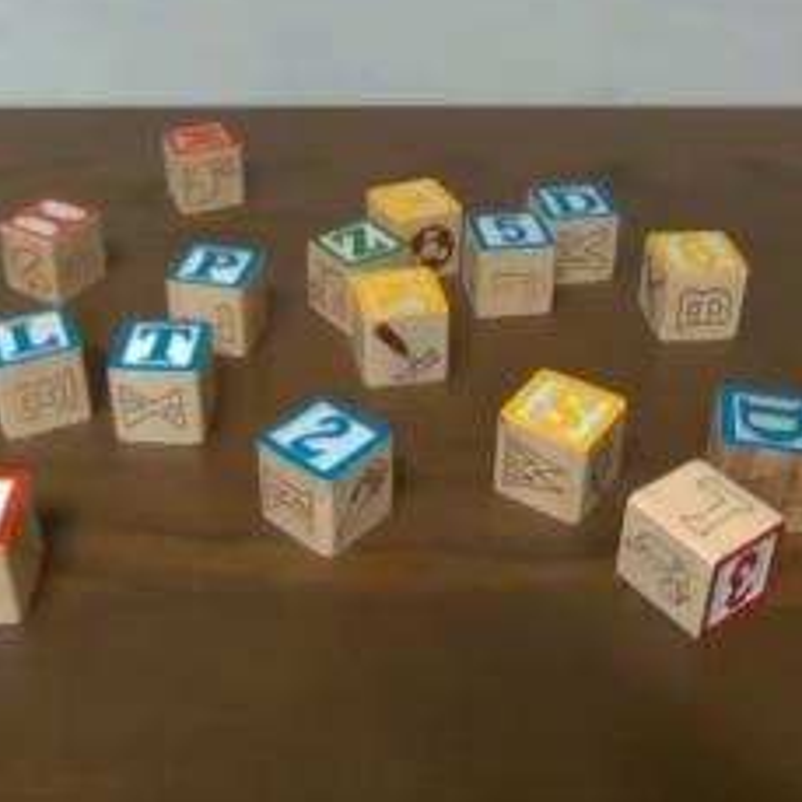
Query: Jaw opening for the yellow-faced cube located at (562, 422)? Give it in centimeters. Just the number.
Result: 4.0
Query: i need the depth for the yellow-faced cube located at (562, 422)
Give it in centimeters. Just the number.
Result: 34.3
